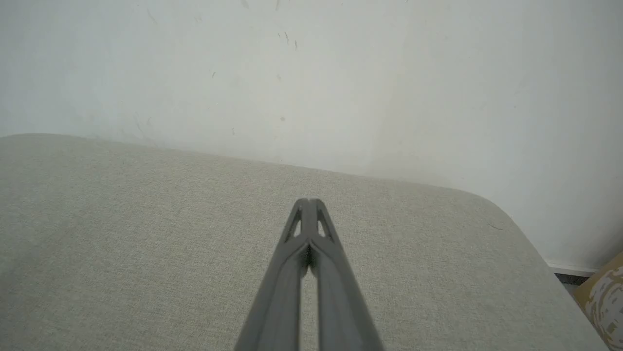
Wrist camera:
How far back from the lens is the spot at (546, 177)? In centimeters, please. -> Approx. 52.1 cm.
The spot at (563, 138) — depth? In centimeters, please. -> Approx. 46.9 cm.
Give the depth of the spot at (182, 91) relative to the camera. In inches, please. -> Approx. 21.6 in.
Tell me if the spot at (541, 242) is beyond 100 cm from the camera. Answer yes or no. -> No.
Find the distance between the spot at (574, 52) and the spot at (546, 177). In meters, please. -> Approx. 0.267 m.
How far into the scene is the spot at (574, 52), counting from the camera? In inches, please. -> Approx. 15.2 in.
